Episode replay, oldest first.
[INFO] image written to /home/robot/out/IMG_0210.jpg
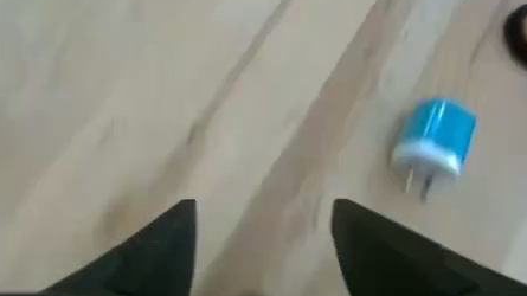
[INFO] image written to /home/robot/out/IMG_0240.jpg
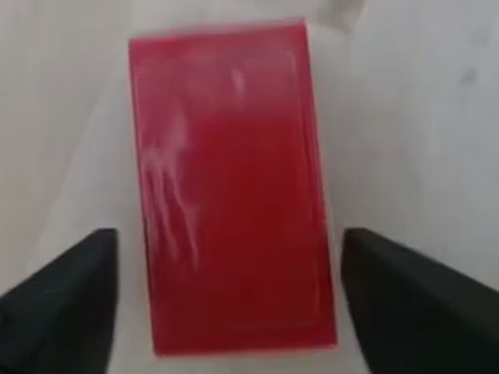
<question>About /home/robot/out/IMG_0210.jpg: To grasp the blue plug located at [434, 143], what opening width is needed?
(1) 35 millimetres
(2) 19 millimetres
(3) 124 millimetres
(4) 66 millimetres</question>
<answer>(1) 35 millimetres</answer>
